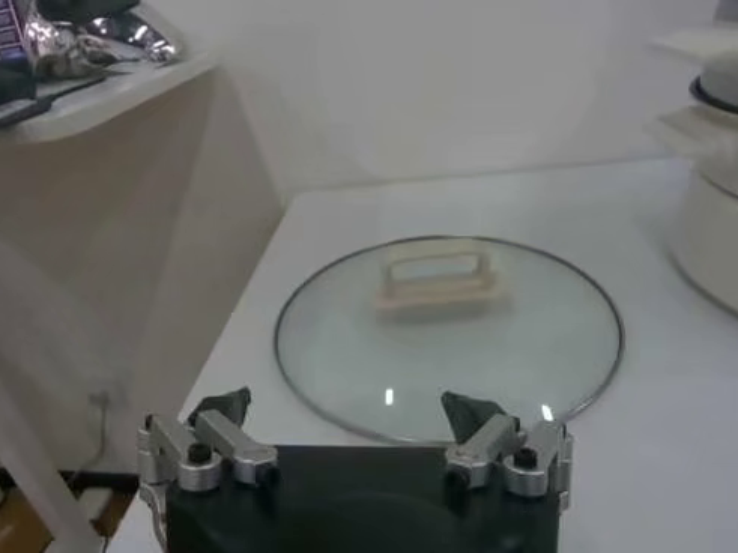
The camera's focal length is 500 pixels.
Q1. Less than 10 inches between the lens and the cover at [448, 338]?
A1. No.

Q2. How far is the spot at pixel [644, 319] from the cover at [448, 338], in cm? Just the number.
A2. 15.0

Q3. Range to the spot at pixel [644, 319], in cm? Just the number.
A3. 39.8

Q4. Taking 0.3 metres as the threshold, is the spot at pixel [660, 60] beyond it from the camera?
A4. Yes.

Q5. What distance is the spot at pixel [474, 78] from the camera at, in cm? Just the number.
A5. 62.5

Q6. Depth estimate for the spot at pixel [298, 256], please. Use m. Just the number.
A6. 0.549

